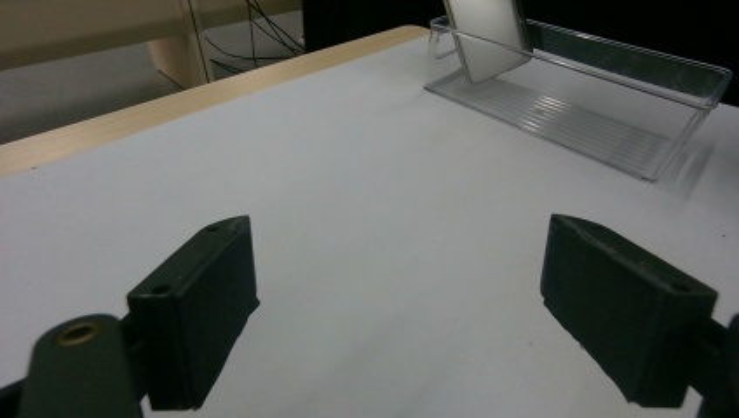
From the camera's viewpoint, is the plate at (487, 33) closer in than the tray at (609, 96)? no
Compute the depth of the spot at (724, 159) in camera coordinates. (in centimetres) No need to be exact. 37 cm, roughly.
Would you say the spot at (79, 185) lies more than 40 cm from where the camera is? no
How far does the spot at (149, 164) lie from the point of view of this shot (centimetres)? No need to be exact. Its depth is about 31 cm.
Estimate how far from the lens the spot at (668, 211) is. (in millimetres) About 302 mm.
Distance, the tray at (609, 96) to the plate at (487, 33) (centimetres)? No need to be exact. Approximately 14 cm.
